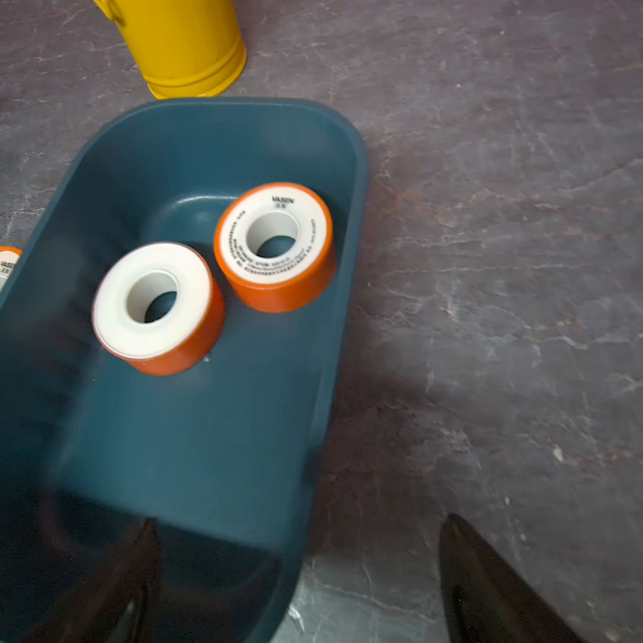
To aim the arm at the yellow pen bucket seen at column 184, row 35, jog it 8.3 cm left and 14.3 cm up.
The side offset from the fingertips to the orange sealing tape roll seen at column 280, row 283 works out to 0.9 cm left.
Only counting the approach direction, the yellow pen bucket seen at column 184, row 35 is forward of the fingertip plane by 27.0 cm.
